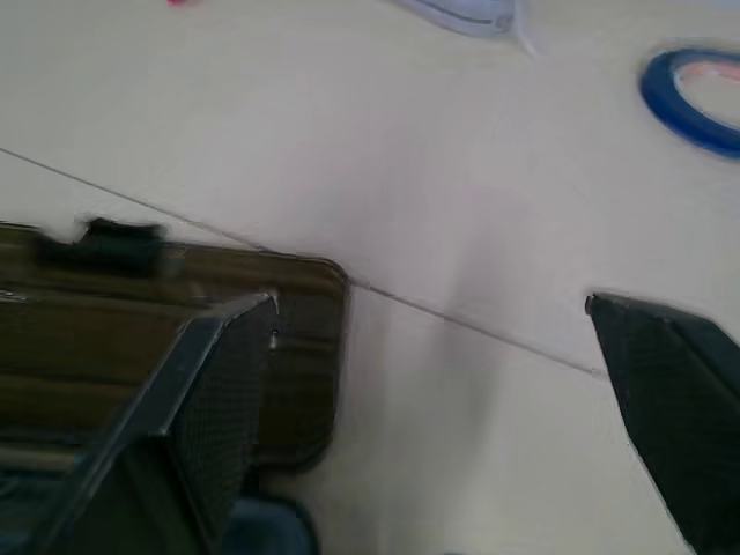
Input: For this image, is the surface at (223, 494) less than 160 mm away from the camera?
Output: Yep
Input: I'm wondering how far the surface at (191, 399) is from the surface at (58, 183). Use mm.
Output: Roughly 223 mm
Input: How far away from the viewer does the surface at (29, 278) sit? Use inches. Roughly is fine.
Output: Roughly 7 in
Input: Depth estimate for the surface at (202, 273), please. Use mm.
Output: Roughly 193 mm
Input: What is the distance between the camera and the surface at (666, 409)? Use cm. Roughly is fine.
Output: Roughly 7 cm
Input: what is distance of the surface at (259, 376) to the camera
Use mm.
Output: Roughly 89 mm
